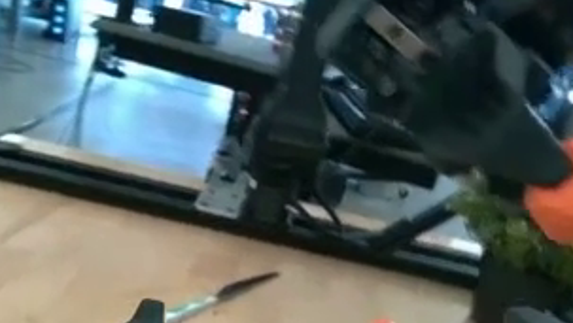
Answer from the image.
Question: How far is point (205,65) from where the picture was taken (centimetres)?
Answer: 117.8 centimetres.

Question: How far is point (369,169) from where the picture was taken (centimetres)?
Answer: 113.6 centimetres.

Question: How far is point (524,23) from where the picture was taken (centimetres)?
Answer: 31.0 centimetres.

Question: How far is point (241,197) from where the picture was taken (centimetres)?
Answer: 77.2 centimetres.

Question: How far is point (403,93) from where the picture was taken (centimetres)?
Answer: 29.0 centimetres.

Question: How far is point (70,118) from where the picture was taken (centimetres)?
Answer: 408.0 centimetres.

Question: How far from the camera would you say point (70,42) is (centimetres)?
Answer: That's 608.4 centimetres.

